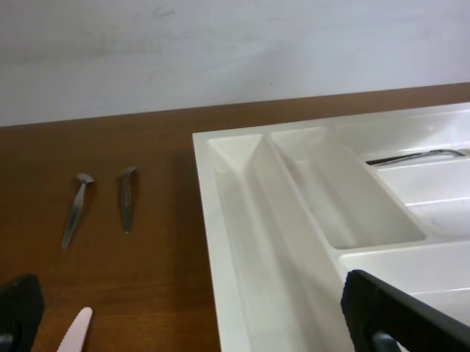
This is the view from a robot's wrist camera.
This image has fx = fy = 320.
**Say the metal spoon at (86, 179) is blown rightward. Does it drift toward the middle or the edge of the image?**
the middle

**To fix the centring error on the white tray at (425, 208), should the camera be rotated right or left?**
right

